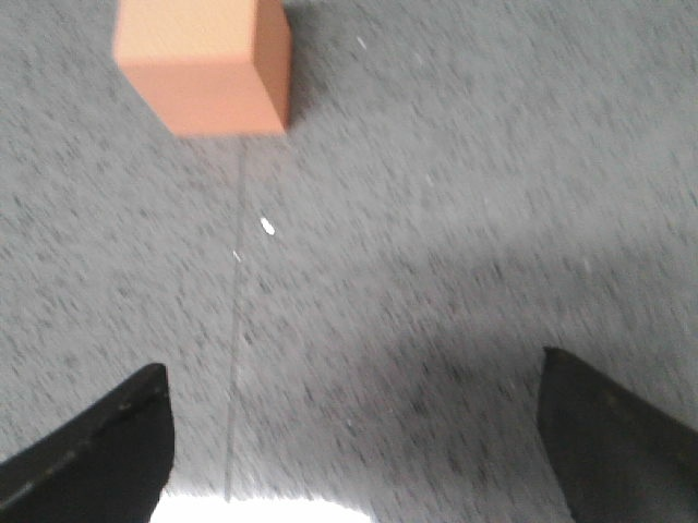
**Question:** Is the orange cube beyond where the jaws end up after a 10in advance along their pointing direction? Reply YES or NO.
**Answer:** NO.

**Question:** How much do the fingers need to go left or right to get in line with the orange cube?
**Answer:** Left: 2.5in.

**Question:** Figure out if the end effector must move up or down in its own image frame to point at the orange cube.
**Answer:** Up.

